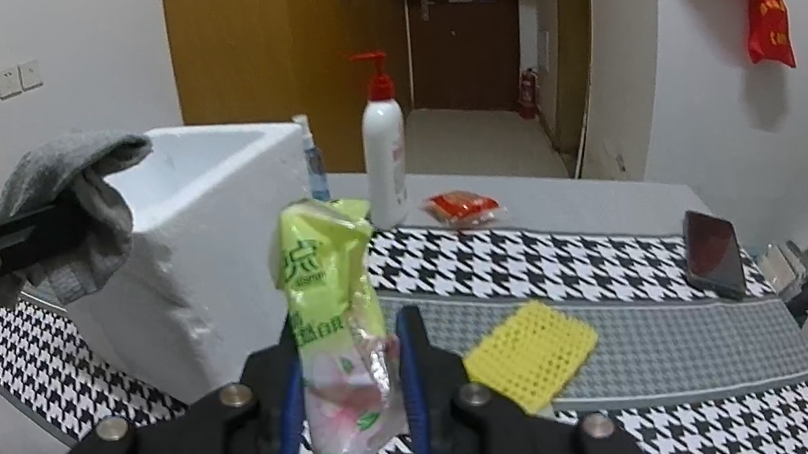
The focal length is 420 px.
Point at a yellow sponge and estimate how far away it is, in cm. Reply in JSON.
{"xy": [534, 358], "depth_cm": 26.1}
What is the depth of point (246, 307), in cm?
26.9
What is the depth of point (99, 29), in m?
1.188
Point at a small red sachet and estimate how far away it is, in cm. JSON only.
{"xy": [464, 206], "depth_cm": 46.8}
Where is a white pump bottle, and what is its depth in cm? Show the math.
Position in the image: (385, 162)
Edge pixels: (362, 142), (403, 137)
Span in the image = sqrt((403 - 362)**2 + (142 - 137)**2) = 41 px
Actual span ~ 4.6 cm
Depth = focal length * actual span / span in the image = 420 * 4.6 / 41 = 47.1 cm
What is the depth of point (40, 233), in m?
0.116
